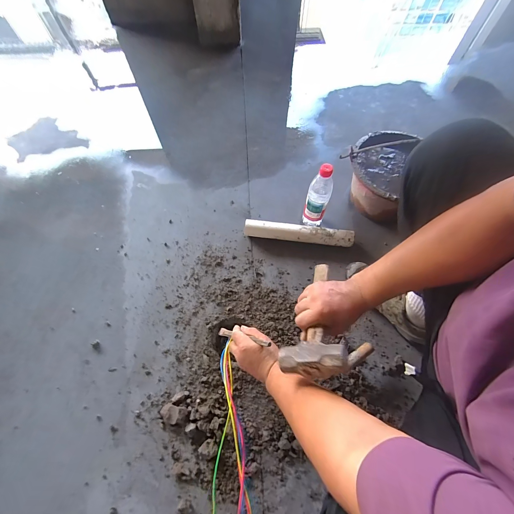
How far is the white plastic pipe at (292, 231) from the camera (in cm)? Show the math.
Edges: (244, 227), (354, 239)
Physical size ≈ 34.4 cm
Apparent size = √((354 - 244)² + (239 - 227)²) = 111 px
Focal length ≈ 250 px
Distance = focal length · physical size / apparent size = 250 · 34.4 / 111 = 77.5 cm
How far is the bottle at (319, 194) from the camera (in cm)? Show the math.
Edges: (328, 163), (310, 226)
Physical size ≈ 19.0 cm
Apparent size = √((328 - 310)² + (226 - 163)²) = 66 px
Distance = focal length · physical size / apparent size = 250 · 19.0 / 66 = 72.0 cm
